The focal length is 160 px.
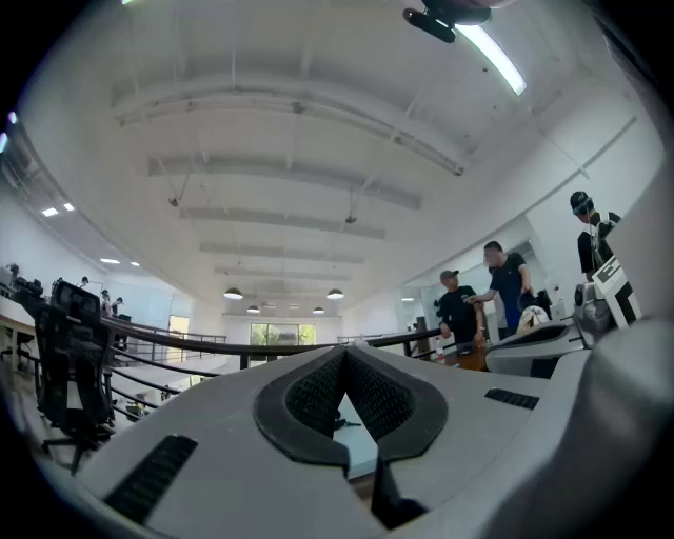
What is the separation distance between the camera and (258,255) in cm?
423.5

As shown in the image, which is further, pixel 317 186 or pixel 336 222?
pixel 336 222

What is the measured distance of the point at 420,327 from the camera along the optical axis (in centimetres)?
315.1

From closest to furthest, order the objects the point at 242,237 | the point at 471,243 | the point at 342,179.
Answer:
the point at 471,243, the point at 342,179, the point at 242,237

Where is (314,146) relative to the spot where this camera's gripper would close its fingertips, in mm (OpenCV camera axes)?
(-427, -1940, 1988)

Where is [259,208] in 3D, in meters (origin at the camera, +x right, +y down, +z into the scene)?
(-1.785, -1.303, 3.138)

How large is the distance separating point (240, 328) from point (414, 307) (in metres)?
6.359

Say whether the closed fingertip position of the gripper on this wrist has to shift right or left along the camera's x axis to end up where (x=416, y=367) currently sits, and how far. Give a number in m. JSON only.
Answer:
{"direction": "right", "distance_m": 0.029}

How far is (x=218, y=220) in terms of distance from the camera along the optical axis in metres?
3.018

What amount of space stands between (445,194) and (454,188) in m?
0.207

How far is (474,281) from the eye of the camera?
331.0 cm

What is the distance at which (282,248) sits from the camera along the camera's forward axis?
444.2cm

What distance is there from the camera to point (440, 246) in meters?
2.822

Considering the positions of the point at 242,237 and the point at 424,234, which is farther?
the point at 242,237

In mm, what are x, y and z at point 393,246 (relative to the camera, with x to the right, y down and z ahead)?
(1416, -591, 4207)

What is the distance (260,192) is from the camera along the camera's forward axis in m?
2.755

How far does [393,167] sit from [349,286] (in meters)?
4.796

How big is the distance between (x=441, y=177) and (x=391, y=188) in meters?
1.048

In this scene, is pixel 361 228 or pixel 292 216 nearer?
pixel 292 216

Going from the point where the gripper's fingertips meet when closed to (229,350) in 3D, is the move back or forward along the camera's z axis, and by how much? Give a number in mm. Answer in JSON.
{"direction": "forward", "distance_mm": 801}

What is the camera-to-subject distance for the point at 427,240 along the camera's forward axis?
314.9 centimetres

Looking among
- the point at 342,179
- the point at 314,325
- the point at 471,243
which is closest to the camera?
the point at 471,243

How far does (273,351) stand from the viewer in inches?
39.89

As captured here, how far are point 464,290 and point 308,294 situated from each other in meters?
5.827

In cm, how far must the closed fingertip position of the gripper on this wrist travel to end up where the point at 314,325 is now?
665.8

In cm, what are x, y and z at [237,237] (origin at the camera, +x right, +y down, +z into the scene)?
(-273.0, -81.9, 371.9)

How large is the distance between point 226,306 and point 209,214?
157.59 inches
